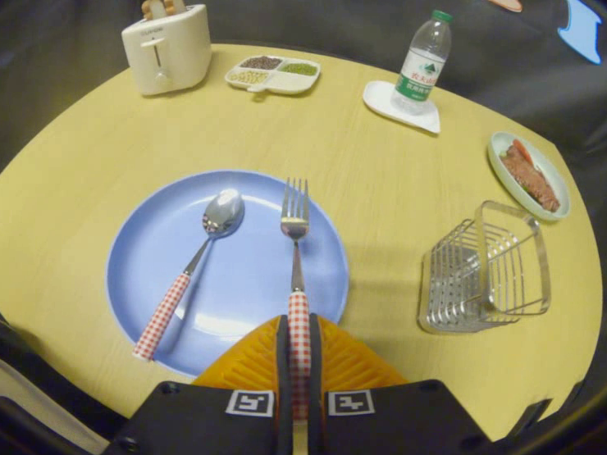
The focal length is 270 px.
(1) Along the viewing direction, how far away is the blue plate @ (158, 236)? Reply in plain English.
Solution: The blue plate @ (158, 236) appears at a camera distance of 9 inches.
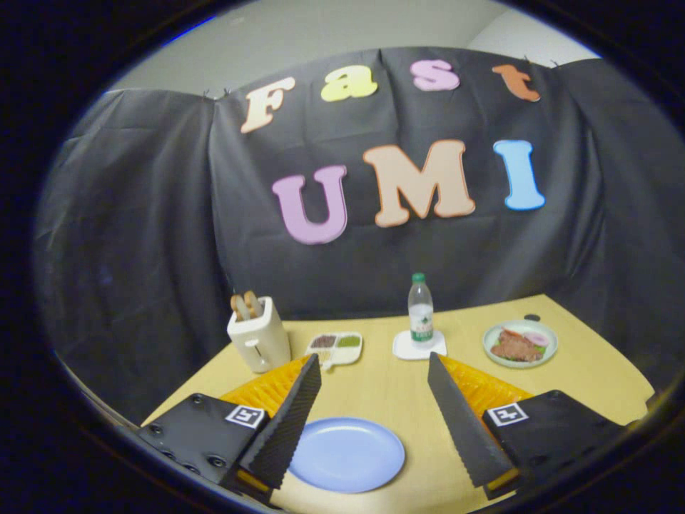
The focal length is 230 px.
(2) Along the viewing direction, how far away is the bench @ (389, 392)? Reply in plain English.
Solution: The bench @ (389, 392) appears at a camera distance of 16 inches.
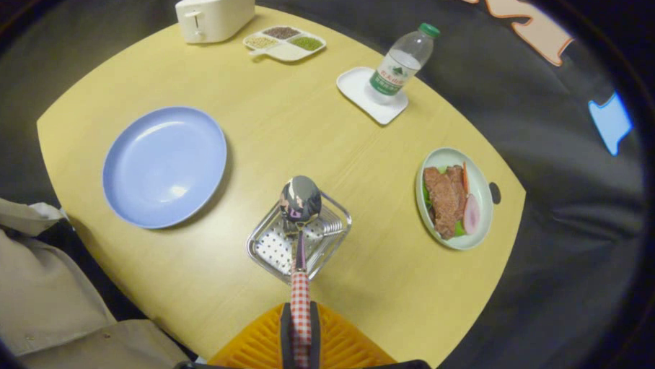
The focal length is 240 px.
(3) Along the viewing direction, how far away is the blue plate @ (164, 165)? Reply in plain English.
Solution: The blue plate @ (164, 165) appears at a camera distance of 12 inches.
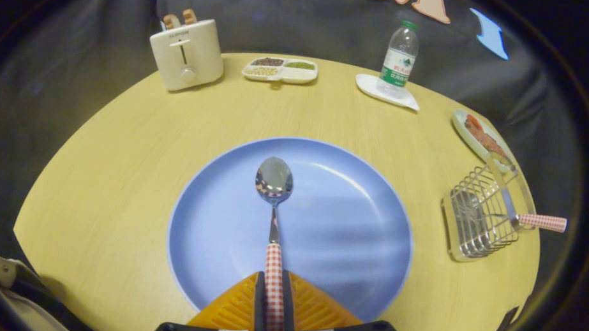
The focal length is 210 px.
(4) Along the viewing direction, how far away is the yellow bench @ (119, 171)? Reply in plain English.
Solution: The yellow bench @ (119, 171) appears at a camera distance of 9 inches.
